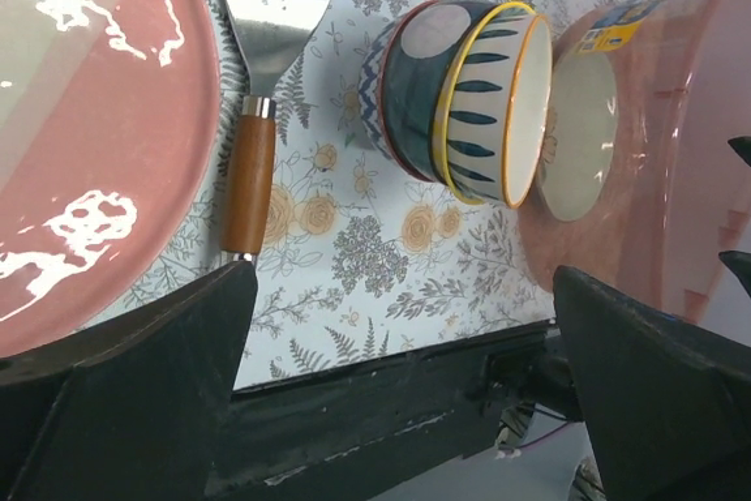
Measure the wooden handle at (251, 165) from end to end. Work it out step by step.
True span ≈ 7.5 cm
Endpoints: (241, 252), (257, 117)
Span in pixels = √((257 − 241)² + (252 − 117)²) = 136 px
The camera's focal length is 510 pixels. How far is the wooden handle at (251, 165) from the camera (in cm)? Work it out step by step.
Depth = focal length × true span / span in pixels = 510 × 7.5 / 136 = 28.1 cm
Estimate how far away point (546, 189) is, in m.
0.518
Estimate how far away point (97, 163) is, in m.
0.196
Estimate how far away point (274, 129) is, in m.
0.293
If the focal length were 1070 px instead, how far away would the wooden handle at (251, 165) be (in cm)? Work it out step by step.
Depth = focal length × true span / span in pixels = 1070 × 7.5 / 136 = 59.0 cm
